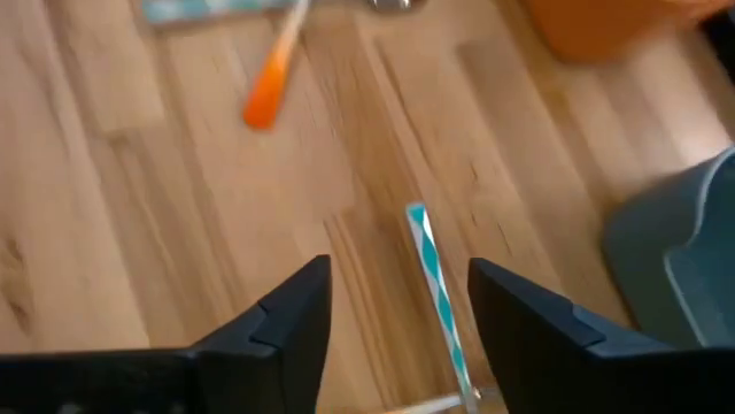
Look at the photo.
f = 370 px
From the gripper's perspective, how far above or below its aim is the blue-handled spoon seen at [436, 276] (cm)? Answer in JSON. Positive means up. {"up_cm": -5.3}
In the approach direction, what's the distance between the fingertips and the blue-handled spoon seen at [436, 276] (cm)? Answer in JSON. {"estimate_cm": 8.4}
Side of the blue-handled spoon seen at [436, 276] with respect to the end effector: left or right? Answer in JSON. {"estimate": "right"}
